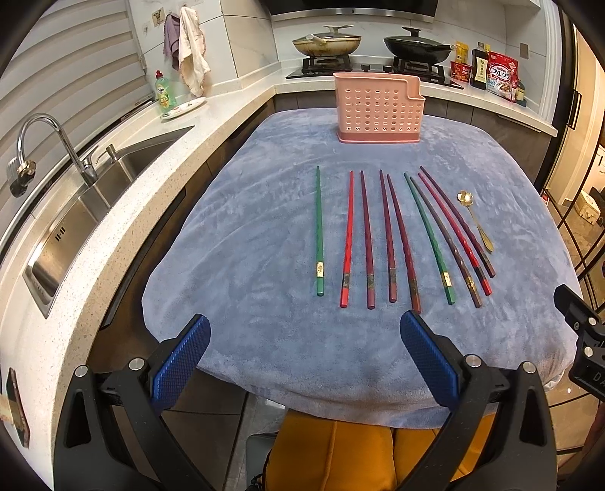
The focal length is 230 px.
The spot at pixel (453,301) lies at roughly 212 mm from the camera.
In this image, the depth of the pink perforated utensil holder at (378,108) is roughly 383 mm.
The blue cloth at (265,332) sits 226 mm from the camera.
